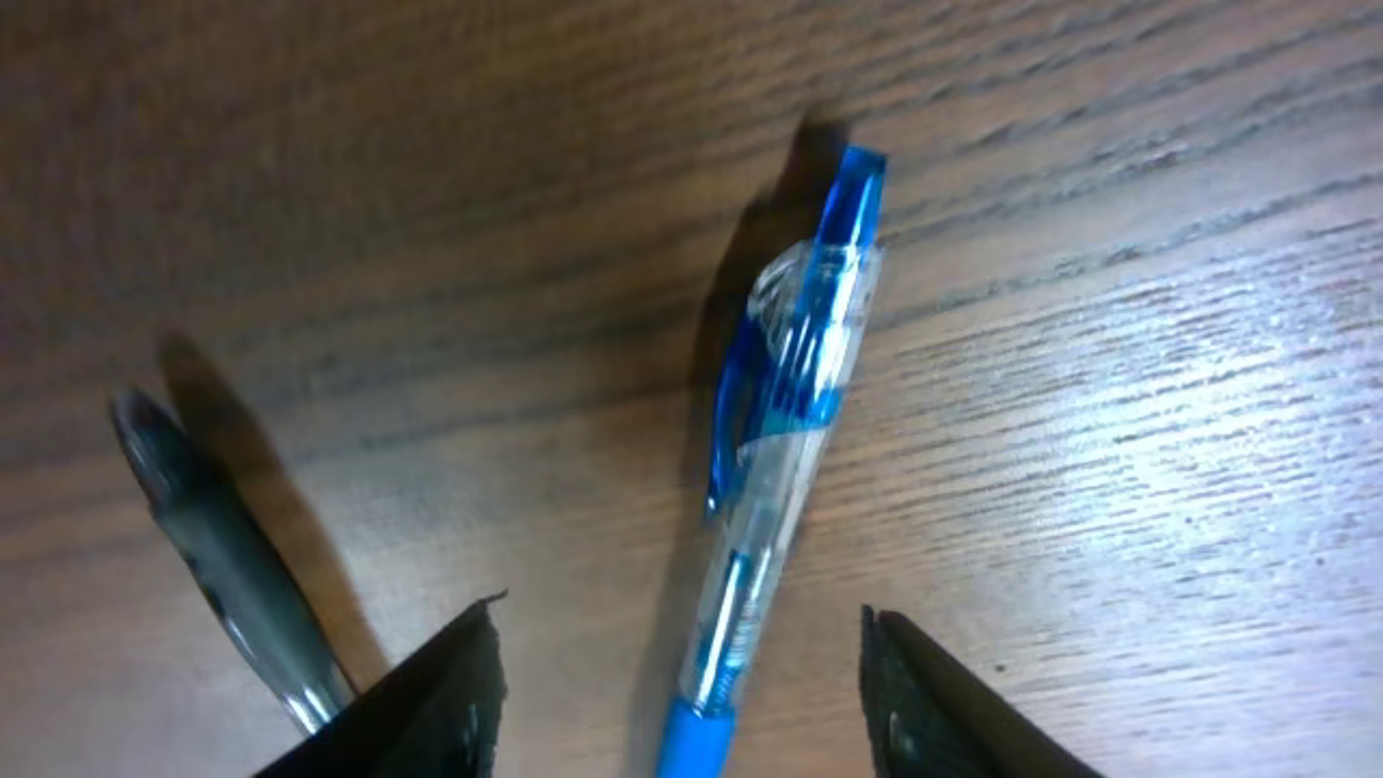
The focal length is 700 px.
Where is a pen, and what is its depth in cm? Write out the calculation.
Position in the image: (789, 359)
Opposite edges: (712, 448), (812, 477)
Apparent size = sqrt((812 - 712)^2 + (477 - 448)^2) = 104 px
Real size: about 1.4 cm
Depth = focal length * real size / apparent size = 700 * 1.4 / 104 = 9.4 cm
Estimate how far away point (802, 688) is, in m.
0.125
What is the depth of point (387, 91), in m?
0.086
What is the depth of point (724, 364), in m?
0.096
